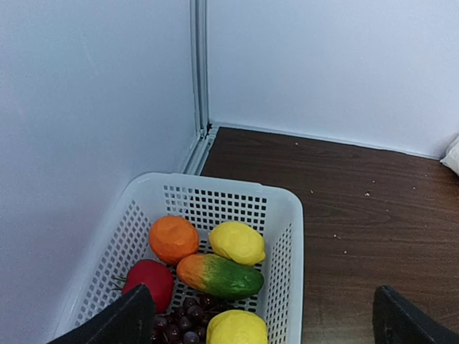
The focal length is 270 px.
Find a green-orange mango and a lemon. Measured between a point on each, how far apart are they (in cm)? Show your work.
Green-orange mango: pixel (219, 275), depth ≈ 32.8 cm
Lemon: pixel (236, 242), depth ≈ 36.5 cm
Offset in the image plane ≈ 4.1 cm
Depth offset = 36.5 - 32.8 = 3.7 cm
Straight-line distance = √(offset in the image plane² + depth offset²) = √(4.1² + 3.7²) = 5.5 cm
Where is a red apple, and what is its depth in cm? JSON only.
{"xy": [151, 280], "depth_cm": 29.8}
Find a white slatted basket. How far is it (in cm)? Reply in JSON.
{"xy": [230, 185], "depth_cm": 38.9}
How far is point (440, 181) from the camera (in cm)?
58.9
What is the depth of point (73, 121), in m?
0.24
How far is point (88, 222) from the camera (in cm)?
28.6
